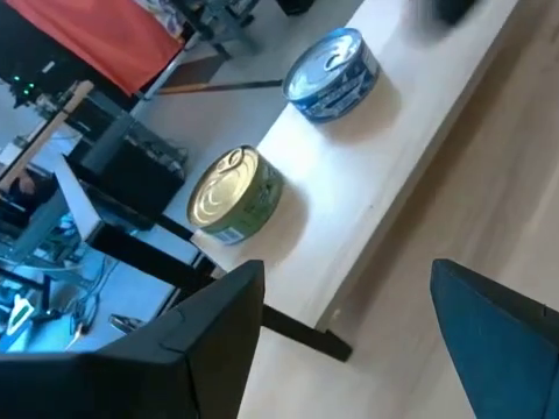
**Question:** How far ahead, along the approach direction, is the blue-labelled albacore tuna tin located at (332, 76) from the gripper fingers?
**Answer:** roughly 238 mm

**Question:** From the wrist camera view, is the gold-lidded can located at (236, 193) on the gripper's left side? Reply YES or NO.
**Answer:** YES

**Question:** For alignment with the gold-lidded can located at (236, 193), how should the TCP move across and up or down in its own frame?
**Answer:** 76 mm left, 34 mm down

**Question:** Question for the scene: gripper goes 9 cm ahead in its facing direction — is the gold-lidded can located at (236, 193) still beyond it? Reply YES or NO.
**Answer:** YES

